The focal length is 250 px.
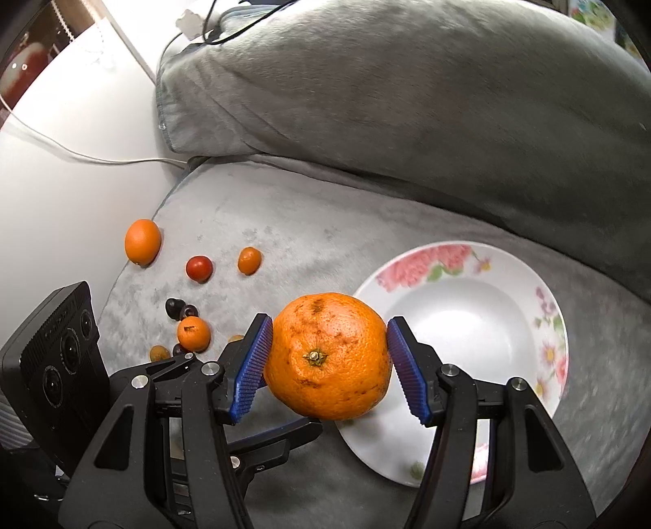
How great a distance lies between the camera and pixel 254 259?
0.249 metres

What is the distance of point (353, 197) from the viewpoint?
26.1cm

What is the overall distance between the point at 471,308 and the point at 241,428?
22.2 cm

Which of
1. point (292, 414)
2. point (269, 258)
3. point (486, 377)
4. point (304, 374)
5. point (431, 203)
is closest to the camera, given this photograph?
point (304, 374)

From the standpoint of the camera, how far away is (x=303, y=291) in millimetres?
229

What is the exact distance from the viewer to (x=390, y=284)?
182mm

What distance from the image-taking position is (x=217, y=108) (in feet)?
0.918

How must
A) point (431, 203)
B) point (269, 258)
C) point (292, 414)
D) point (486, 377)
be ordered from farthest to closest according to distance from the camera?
point (269, 258) > point (431, 203) > point (292, 414) > point (486, 377)

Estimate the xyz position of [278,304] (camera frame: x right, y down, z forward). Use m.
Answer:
(-0.045, 0.044, 0.230)

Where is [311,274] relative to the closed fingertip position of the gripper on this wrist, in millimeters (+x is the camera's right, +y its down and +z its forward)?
(-15, -21, 105)

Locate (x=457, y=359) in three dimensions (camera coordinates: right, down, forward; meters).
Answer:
(0.097, 0.076, 0.157)

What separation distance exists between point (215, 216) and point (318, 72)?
241 millimetres

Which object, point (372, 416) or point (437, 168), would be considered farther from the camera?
point (437, 168)

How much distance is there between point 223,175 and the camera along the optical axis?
36.1cm

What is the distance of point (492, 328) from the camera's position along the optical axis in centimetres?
15.7

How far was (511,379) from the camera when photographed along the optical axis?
0.204 ft

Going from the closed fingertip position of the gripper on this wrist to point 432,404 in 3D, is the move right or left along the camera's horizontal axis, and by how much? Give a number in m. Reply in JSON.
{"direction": "right", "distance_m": 0.031}

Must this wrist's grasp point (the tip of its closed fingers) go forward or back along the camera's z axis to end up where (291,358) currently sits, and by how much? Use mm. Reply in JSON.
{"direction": "back", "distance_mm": 19}

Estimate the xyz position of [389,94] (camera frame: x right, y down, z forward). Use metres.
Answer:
(0.042, -0.110, 0.140)

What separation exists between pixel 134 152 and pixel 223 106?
8.66 inches

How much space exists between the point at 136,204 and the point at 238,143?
234mm

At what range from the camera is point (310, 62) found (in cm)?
14.5

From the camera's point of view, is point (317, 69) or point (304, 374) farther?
point (317, 69)

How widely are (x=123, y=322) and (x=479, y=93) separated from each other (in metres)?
0.494

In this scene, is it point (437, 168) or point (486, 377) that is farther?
point (437, 168)

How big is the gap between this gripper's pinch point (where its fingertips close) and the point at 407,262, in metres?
0.085

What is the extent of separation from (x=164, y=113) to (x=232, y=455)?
0.451 metres
